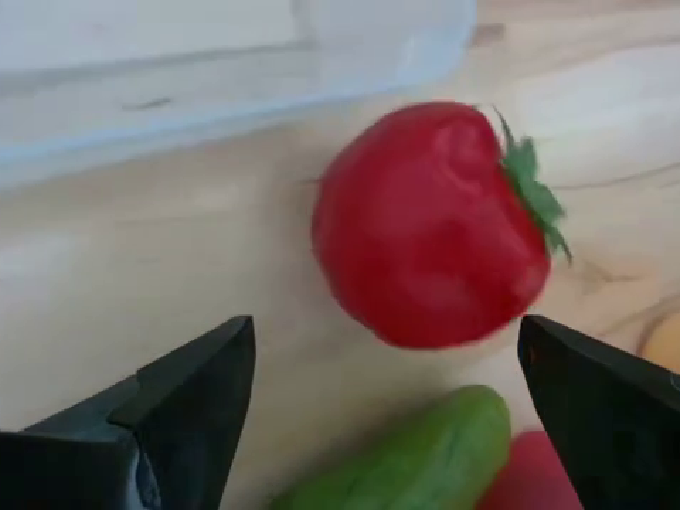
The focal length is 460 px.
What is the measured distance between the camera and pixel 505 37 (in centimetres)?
18.8

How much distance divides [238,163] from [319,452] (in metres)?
0.104

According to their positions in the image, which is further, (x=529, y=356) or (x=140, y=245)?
(x=140, y=245)

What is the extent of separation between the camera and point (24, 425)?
12.6 cm

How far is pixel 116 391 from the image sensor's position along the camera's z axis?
2.73 inches

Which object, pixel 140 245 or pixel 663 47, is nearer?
pixel 140 245

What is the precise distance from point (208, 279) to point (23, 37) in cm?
8.1

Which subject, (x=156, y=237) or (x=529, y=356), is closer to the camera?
(x=529, y=356)

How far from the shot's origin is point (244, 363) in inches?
3.83

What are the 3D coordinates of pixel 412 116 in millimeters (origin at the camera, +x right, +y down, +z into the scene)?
(18, -35, 115)

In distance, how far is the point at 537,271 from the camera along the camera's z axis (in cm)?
11.1

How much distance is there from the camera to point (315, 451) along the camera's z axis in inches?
6.38

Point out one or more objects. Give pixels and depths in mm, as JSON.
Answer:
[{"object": "green cucumber", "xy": [420, 461], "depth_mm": 142}, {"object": "tabletop", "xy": [58, 284], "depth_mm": 127}, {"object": "red tomato", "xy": [434, 220], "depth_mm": 109}]

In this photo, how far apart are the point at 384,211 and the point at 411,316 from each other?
2.8cm

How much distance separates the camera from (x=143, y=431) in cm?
6.0

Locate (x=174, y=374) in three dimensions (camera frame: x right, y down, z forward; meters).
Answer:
(-0.027, 0.020, 0.075)

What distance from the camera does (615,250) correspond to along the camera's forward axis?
0.223 metres

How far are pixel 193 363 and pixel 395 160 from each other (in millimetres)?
64
